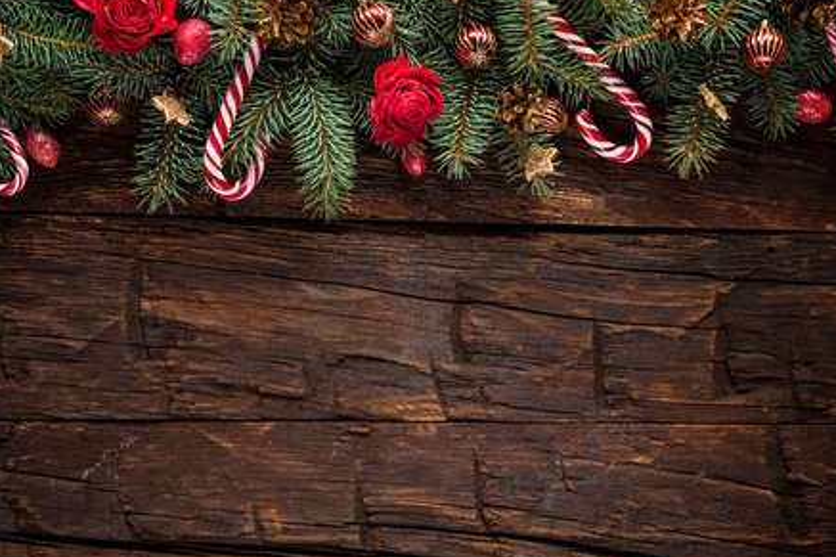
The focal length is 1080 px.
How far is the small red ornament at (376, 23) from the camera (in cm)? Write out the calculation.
Endpoints: (372, 0), (372, 49)
Actual size ≈ 4.6 cm
Size in pixels = 49 - 0 = 49 px
Depth = focal length · actual size / size in pixels = 1080 · 4.6 / 49 = 101.4 cm
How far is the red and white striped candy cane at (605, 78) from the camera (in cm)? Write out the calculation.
Endpoints: (546, 20), (654, 131)
Actual size ≈ 15.8 cm
Size in pixels = √((654 - 546)² + (131 - 20)²) = 155 px
Depth = focal length · actual size / size in pixels = 1080 · 15.8 / 155 = 110.1 cm
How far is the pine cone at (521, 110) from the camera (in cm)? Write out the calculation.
Endpoints: (521, 81), (521, 132)
Actual size ≈ 5.1 cm
Size in pixels = 132 - 81 = 51 px
Depth = focal length · actual size / size in pixels = 1080 · 5.1 / 51 = 108.0 cm
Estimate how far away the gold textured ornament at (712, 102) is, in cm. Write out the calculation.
Endpoints: (699, 86), (730, 118)
Actual size ≈ 4.4 cm
Size in pixels = √((730 - 699)² + (118 - 86)²) = 45 px
Depth = focal length · actual size / size in pixels = 1080 · 4.4 / 45 = 105.6 cm
